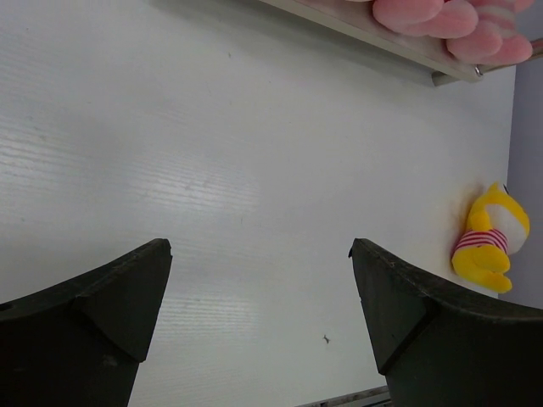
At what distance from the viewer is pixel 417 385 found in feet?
0.278

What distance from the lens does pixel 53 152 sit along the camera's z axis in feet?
0.729

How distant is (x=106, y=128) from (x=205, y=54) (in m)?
0.110

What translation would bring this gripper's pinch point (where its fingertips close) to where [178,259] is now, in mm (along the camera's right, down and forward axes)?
(-74, 27, 127)

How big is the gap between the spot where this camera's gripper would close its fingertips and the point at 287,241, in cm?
20.1

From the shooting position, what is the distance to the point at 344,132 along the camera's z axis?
0.403 meters

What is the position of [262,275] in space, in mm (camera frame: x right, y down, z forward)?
(-11, 66, 329)

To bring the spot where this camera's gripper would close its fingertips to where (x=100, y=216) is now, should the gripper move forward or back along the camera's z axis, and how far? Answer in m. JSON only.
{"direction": "forward", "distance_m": 0.091}

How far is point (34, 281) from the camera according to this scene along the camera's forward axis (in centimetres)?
21.6

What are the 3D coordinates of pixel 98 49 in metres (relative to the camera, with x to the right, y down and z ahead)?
(-0.127, -0.115, 0.239)

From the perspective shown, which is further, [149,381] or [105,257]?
[149,381]

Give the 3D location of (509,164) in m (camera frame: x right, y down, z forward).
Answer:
(0.556, -0.104, 0.775)

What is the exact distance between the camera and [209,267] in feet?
0.963

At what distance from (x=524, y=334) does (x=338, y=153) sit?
0.359 metres

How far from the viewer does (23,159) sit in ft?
0.697

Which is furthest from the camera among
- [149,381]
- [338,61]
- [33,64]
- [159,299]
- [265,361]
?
[338,61]

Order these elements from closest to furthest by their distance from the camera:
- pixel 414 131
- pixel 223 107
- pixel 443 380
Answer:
1. pixel 443 380
2. pixel 223 107
3. pixel 414 131

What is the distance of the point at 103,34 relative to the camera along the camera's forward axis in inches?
9.46

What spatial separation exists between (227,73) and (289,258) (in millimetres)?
192

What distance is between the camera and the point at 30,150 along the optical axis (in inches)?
8.45

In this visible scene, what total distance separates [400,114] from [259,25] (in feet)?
0.835

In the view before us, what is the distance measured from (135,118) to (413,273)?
0.763 ft

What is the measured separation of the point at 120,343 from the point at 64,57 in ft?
0.707

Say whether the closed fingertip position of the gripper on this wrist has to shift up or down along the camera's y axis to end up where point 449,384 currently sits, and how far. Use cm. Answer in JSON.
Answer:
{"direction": "down", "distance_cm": 2.2}

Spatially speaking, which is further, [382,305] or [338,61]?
[338,61]

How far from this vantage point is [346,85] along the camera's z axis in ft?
1.326
